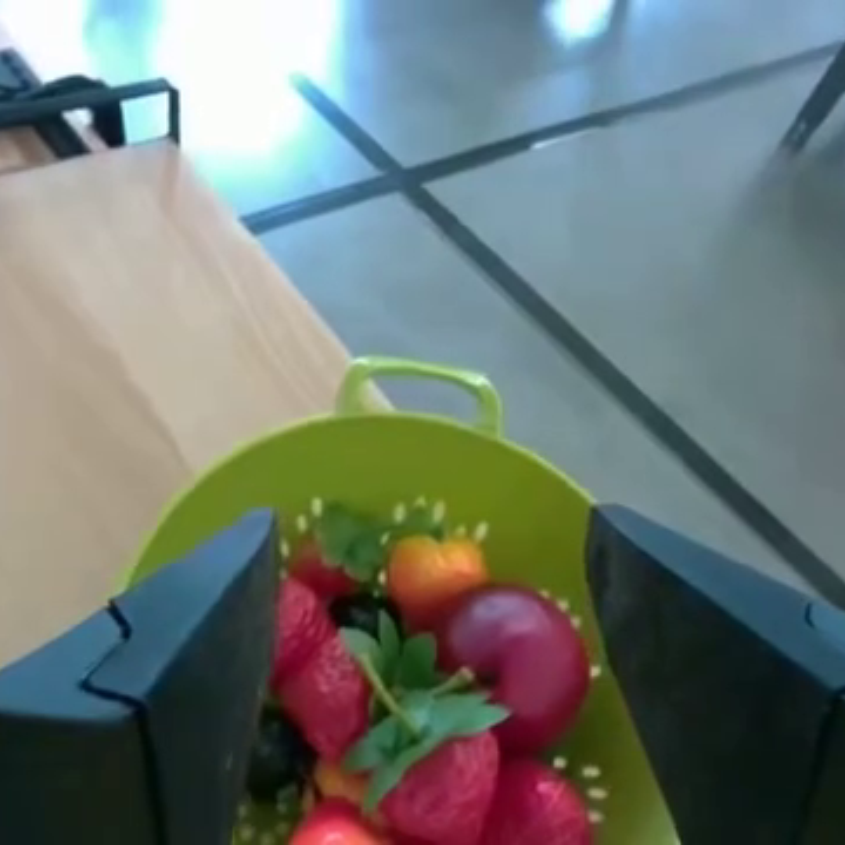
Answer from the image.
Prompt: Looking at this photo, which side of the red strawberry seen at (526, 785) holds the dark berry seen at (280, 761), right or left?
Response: Left.

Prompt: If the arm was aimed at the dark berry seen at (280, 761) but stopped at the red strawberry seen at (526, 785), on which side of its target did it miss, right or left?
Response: Right.

